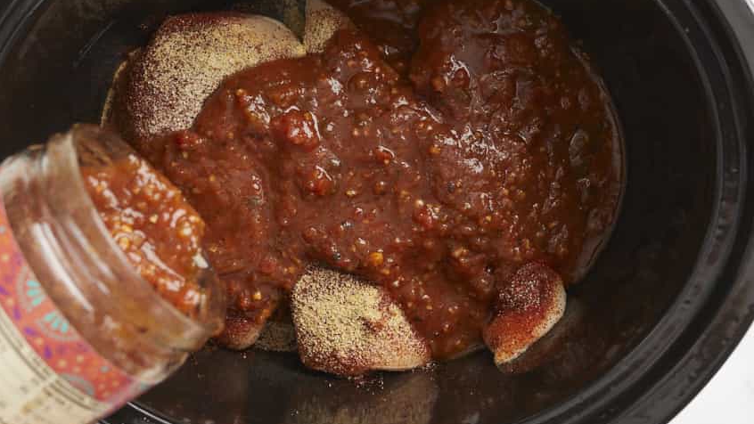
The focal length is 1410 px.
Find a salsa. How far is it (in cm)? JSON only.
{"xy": [406, 158], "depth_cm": 59.2}
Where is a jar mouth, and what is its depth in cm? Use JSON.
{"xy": [118, 260], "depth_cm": 43.4}
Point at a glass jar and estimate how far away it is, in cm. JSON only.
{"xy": [71, 291], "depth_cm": 42.9}
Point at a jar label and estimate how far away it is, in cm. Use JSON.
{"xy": [16, 345], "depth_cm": 42.1}
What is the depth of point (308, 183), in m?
0.580
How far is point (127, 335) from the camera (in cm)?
43.7
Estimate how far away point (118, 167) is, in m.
0.476
